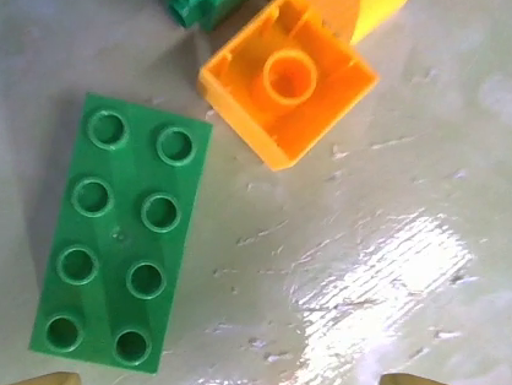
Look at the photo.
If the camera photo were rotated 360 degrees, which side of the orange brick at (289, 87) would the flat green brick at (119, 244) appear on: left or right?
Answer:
Left
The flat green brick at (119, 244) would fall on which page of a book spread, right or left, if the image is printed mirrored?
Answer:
Right
